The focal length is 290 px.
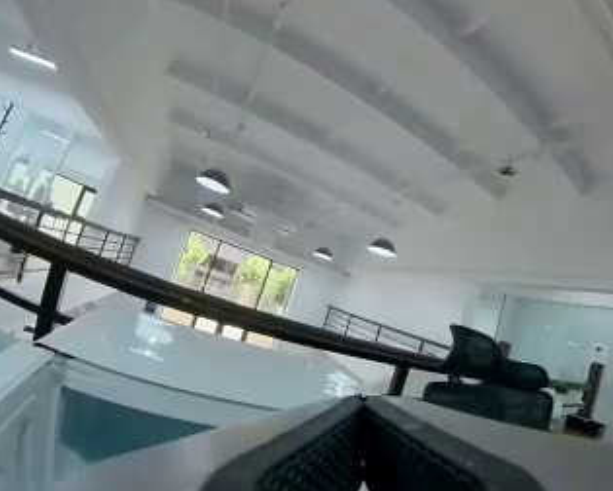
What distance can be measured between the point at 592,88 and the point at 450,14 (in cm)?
147.4

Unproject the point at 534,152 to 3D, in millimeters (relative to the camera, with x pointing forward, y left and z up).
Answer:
(2724, -2606, 1134)

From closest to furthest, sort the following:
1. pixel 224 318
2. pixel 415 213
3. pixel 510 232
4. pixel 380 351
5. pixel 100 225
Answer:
1. pixel 224 318
2. pixel 380 351
3. pixel 510 232
4. pixel 100 225
5. pixel 415 213

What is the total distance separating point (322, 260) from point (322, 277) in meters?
0.384

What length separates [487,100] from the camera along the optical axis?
101.60 inches

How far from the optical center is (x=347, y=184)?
536.8cm

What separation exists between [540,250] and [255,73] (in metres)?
4.594

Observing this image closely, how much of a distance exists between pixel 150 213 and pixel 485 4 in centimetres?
630.8

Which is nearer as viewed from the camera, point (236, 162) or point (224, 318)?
point (224, 318)

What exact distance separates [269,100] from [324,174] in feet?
5.436

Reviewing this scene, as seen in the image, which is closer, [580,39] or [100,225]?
[580,39]

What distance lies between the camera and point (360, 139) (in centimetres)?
433.0

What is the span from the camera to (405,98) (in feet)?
10.601

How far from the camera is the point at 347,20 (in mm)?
2493

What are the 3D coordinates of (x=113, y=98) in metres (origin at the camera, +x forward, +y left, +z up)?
(3.711, 2.784, 2.063)

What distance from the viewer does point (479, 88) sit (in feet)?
8.207

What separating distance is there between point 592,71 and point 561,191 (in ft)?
6.583

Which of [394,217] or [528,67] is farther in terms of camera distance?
[394,217]

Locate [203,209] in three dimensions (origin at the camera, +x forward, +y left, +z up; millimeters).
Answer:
(5944, 2093, 729)

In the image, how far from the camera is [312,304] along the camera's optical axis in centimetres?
593.1

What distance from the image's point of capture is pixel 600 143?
2.159m

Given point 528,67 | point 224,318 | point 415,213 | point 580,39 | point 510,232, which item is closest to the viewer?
point 224,318

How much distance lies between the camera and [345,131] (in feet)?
14.144
